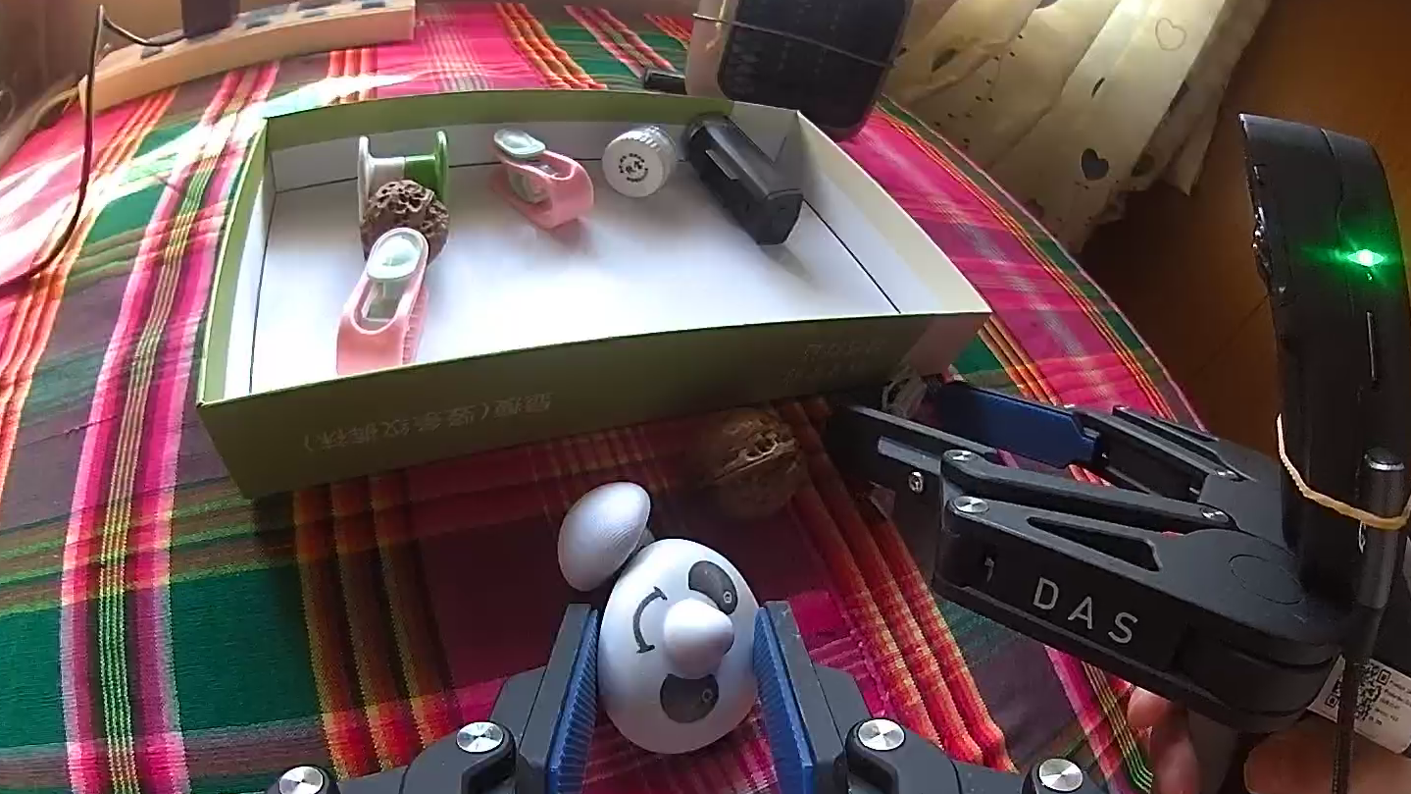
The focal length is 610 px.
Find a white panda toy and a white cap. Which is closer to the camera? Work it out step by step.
White panda toy: at (678, 683), depth ≈ 11.0 cm
White cap: at (639, 160), depth ≈ 21.4 cm
Comparison: 11.0 < 21.4
Closer to the camera: white panda toy
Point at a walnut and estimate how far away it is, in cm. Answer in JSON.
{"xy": [400, 205], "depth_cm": 15.5}
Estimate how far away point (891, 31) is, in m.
0.26
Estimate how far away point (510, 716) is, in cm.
8.3
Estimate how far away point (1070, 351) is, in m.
0.28
